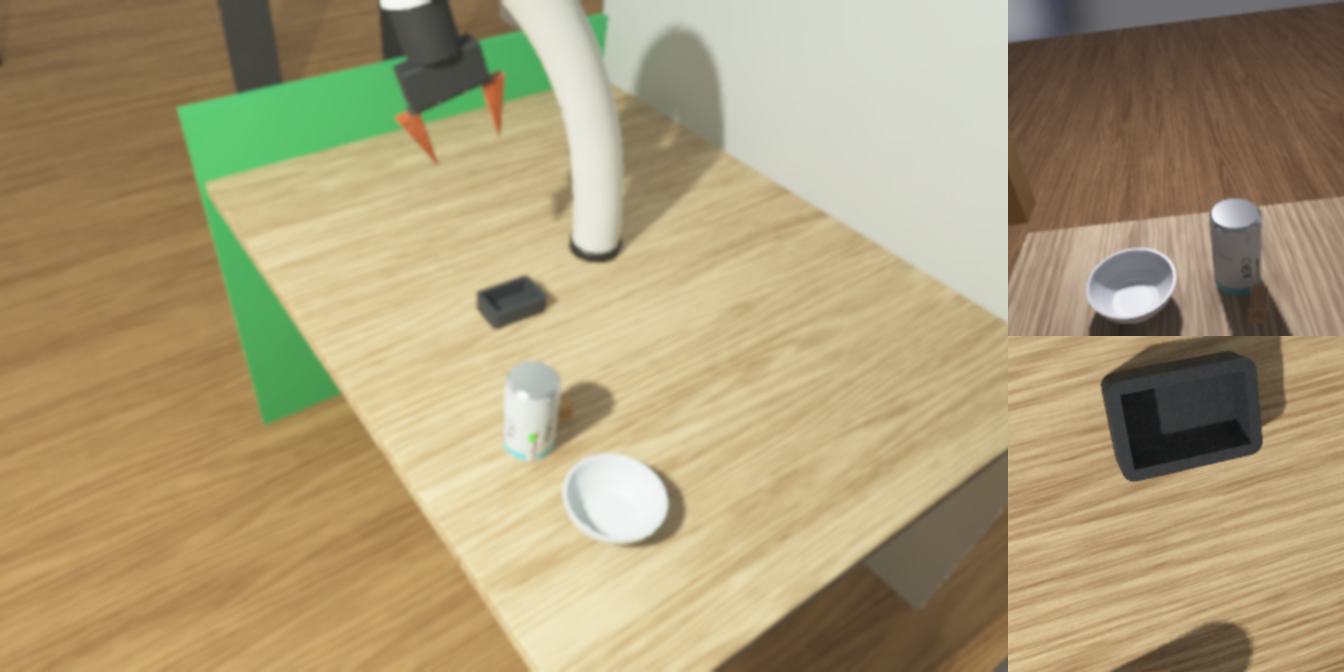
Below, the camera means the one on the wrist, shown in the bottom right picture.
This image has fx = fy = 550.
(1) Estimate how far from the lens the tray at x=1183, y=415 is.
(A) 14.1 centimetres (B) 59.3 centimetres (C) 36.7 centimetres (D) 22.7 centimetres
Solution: C
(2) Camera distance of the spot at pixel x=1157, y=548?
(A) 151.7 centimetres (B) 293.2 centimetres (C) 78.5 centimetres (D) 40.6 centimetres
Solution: D
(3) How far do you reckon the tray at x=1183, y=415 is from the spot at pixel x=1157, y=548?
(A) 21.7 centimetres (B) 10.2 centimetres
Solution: B
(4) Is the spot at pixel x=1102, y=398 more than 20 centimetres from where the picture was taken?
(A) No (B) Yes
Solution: B
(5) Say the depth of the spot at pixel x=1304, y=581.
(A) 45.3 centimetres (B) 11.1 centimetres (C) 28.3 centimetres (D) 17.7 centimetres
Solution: A
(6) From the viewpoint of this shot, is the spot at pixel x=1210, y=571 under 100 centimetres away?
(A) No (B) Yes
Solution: B
